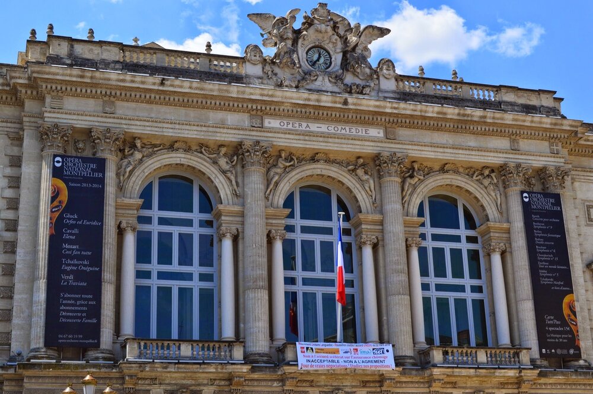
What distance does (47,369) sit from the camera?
24297mm

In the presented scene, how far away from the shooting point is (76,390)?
24.8 m

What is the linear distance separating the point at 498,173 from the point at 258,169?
28.6ft

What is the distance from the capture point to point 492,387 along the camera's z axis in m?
28.3

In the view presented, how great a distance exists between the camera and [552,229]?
102 ft

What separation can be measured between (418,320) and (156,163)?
9.70 m

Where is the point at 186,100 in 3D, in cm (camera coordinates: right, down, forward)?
(-344, -302, 2848)

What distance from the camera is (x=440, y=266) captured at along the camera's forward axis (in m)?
31.0

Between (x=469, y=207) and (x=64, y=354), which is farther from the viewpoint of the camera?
(x=469, y=207)

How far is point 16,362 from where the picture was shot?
2483cm

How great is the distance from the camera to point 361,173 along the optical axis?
3028 centimetres

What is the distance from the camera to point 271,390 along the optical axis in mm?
26453

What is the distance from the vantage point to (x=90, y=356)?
25.2m

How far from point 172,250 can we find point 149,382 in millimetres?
4711

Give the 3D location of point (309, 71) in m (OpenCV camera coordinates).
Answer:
(0.43, -4.18, 30.42)

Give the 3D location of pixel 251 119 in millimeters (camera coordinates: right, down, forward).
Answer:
(-1440, -2498, 29281)

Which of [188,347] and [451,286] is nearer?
[188,347]

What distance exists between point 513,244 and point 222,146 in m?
10.3

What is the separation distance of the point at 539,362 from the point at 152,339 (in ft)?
40.8

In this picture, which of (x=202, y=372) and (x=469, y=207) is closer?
(x=202, y=372)

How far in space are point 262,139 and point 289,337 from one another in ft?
20.8
